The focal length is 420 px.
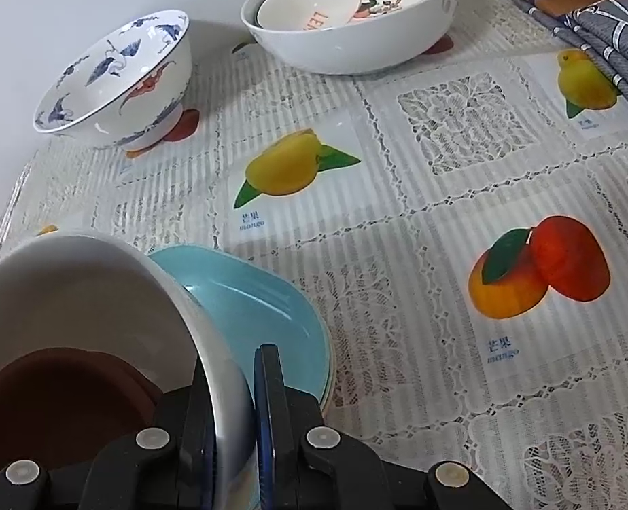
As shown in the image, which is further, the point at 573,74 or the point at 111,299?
the point at 573,74

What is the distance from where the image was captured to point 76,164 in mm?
393

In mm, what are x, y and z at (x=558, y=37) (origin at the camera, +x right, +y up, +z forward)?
(224, 183, 285)

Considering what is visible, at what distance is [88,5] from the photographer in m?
0.35

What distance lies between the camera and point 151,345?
0.13m

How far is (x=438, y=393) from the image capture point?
7.17 inches

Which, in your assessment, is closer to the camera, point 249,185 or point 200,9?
point 249,185

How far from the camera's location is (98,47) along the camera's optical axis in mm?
373

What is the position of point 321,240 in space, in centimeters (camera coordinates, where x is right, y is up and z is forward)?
(0.4, 0.8, 24.7)

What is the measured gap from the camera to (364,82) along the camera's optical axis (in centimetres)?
31.9

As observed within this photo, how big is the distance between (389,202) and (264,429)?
0.19 meters

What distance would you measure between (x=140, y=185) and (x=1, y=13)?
295 millimetres

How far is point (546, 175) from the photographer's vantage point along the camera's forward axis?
0.23 m

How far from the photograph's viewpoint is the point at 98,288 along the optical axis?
12.5 centimetres

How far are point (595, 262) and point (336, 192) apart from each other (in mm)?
163

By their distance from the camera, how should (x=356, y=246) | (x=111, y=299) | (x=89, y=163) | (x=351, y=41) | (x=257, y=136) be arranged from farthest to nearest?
(x=89, y=163) → (x=257, y=136) → (x=351, y=41) → (x=356, y=246) → (x=111, y=299)

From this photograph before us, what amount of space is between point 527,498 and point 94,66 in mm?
511

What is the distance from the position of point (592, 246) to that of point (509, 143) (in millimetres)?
88

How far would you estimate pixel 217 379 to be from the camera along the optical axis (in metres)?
0.09

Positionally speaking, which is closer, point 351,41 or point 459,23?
point 351,41

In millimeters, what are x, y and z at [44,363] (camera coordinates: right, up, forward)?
(-79, -34, 104)

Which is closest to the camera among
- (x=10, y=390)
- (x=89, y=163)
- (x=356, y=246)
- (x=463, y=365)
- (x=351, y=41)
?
(x=10, y=390)

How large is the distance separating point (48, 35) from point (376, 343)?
0.47 metres
